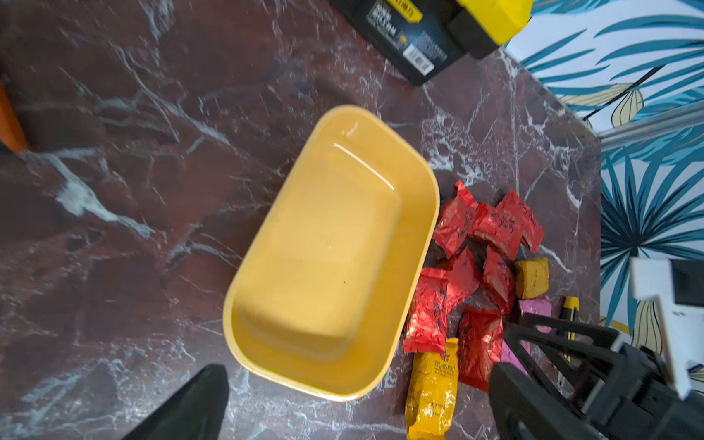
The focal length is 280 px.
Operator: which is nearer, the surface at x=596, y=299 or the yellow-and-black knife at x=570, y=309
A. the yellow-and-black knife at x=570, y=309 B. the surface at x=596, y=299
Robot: A. the yellow-and-black knife at x=570, y=309
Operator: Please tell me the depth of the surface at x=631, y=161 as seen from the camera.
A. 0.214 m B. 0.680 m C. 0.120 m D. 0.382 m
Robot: B. 0.680 m
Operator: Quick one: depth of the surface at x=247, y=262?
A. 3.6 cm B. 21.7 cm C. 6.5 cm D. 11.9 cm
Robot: B. 21.7 cm
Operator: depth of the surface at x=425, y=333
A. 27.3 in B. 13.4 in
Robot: B. 13.4 in
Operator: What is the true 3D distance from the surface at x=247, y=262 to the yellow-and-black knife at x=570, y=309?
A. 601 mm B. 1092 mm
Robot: A. 601 mm
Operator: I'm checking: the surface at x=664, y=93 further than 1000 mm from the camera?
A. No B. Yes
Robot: A. No
